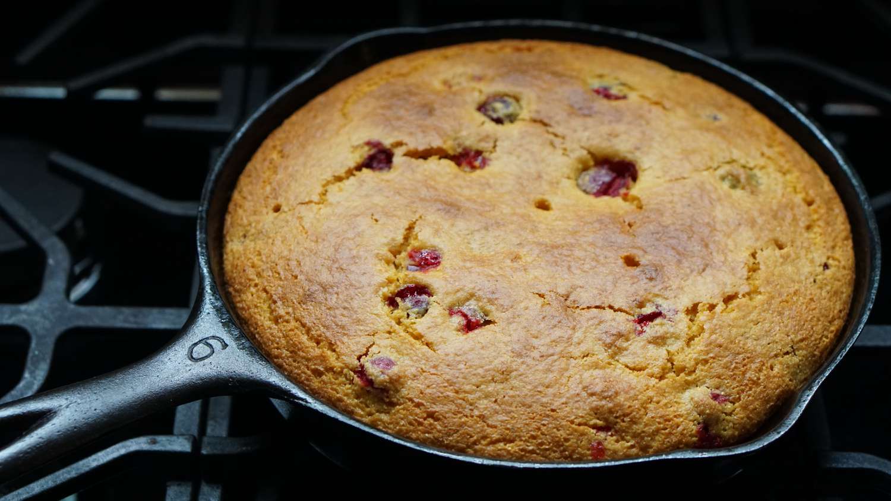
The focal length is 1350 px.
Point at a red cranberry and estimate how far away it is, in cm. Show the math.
Pixel: (607, 178)
Edges: (577, 184), (636, 171)
Span in pixels = √((636 - 577)² + (184 - 171)²) = 60 px
Real span ≈ 2.2 cm
Distance from the camera = focal length × real span / span in pixels = 1350 × 2.2 / 60 = 49.5 cm
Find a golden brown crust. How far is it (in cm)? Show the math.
Pixel: (541, 262)
Edges: (229, 231), (853, 280)
Span in pixels = √((853 - 229)² + (280 - 231)²) = 626 px
Real span ≈ 21.0 cm
Distance from the camera = focal length × real span / span in pixels = 1350 × 21.0 / 626 = 45.3 cm
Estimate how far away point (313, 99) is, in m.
0.52
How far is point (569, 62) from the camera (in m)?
0.52
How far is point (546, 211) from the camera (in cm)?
46.6
